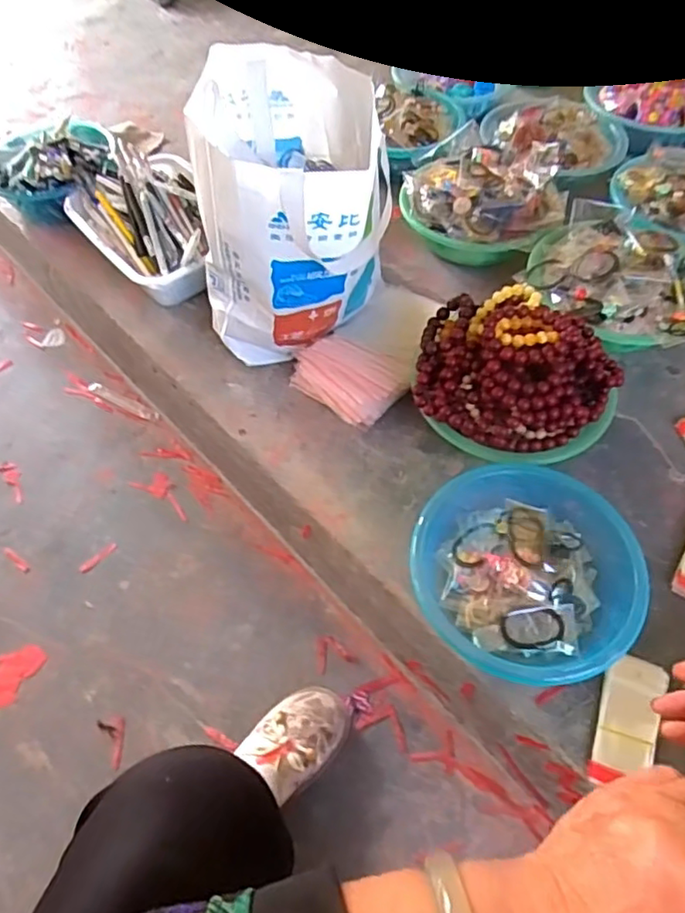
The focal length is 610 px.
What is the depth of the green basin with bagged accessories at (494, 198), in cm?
94.0
